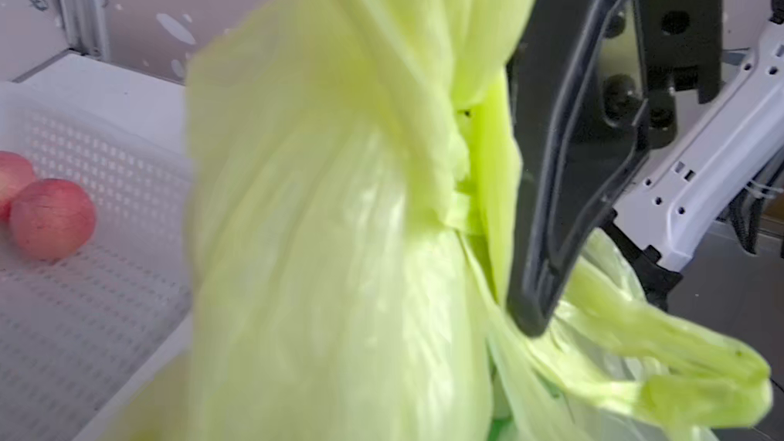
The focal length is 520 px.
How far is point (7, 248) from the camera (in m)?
0.488
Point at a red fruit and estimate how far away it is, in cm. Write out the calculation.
Location: (54, 217)
Edges: (52, 179), (52, 259)
Size in pixels = 259 − 179 = 80 px
Physical size ≈ 6.8 cm
Distance from the camera = focal length × physical size ÷ size in pixels = 520 × 6.8 ÷ 80 = 44.2 cm
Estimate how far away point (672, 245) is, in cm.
41.4
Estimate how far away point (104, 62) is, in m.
0.774
